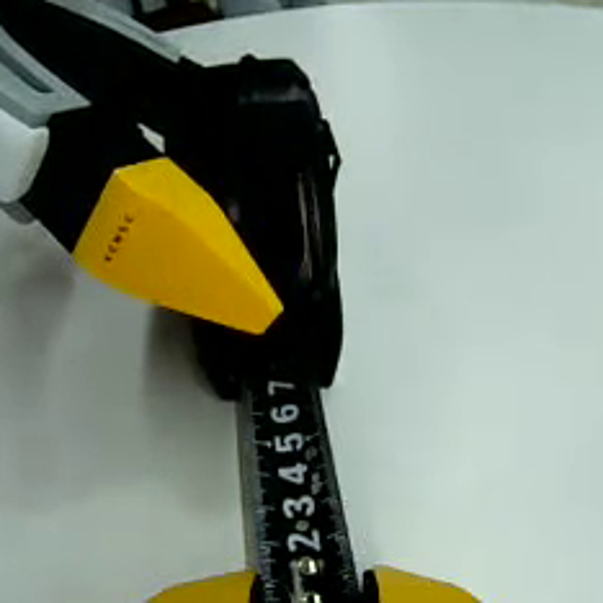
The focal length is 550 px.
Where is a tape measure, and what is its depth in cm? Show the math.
Position in the image: (292, 493)
Edges: (251, 512), (340, 493)
Span in pixels = √((340 - 251)² + (512 - 493)²) = 91 px
Actual span ≈ 2.2 cm
Distance from the camera = focal length · actual span / span in pixels = 550 · 2.2 / 91 = 13.3 cm
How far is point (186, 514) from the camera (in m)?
0.145
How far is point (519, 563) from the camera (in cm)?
12.8
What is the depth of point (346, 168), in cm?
25.4
